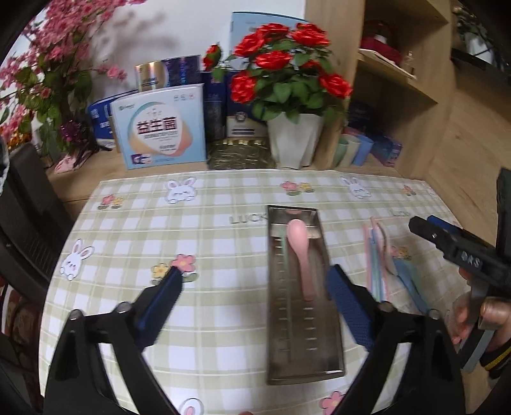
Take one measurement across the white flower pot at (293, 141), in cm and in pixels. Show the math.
Real size ≈ 13.4 cm
Edges: (269, 139), (317, 142)
Size in the image = √((317 − 269)² + (142 − 139)²) = 48 px
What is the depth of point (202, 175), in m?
0.482
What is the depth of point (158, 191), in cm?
42.9
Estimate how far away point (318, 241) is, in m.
0.349
